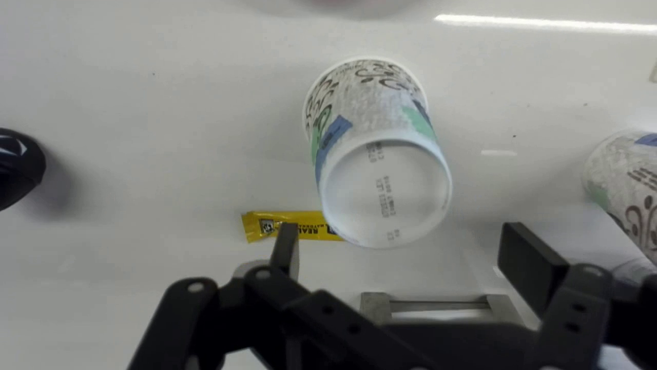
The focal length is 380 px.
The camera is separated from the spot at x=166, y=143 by 27.9 centimeters.
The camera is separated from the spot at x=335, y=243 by 32.6 centimeters.
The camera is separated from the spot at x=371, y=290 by 35.3 centimeters.
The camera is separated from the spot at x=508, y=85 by 25.9 centimeters.
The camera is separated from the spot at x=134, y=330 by 37.9 centimeters.
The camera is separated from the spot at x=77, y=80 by 25.6 centimeters.
